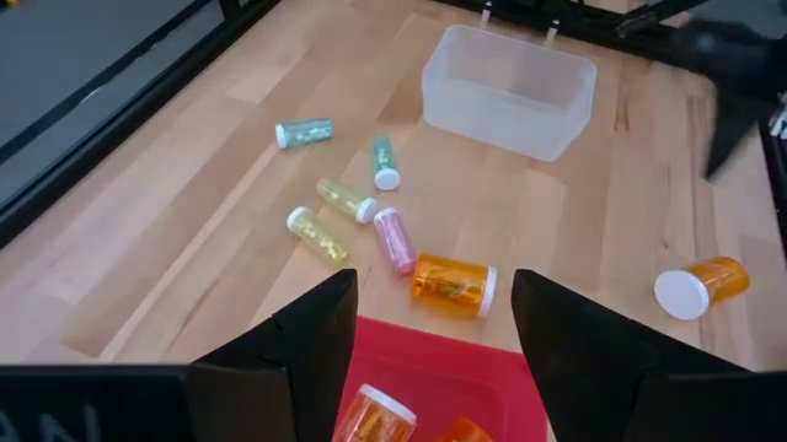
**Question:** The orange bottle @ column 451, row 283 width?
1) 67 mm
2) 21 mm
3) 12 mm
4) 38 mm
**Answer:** 1

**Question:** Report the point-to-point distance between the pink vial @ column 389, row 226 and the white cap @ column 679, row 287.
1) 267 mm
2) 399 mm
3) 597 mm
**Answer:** 1

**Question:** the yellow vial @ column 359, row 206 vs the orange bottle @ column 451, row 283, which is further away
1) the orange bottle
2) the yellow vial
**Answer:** 2

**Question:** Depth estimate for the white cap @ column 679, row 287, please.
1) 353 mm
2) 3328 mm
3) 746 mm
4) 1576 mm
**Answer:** 1

